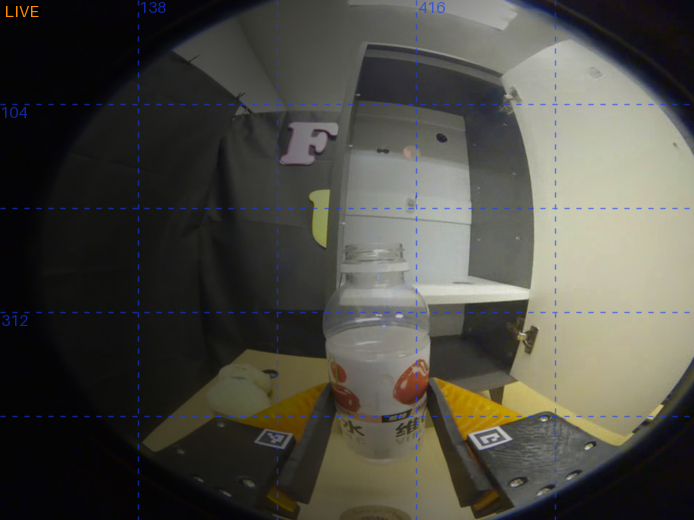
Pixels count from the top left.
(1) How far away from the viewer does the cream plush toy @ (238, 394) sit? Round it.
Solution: Around 0.36 metres
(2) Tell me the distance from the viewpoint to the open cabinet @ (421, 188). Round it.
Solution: Around 0.59 metres
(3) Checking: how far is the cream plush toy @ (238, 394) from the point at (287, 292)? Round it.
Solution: Around 0.58 metres
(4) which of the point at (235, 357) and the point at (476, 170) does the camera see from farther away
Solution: The point at (235, 357)
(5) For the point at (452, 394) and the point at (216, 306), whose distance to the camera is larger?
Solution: The point at (216, 306)
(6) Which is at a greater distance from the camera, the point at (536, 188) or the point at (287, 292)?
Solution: The point at (287, 292)
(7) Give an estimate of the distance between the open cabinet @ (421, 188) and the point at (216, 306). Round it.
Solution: Around 0.96 metres
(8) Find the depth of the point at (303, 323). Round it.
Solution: Around 0.91 metres
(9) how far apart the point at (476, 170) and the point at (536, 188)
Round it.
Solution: Around 0.28 metres
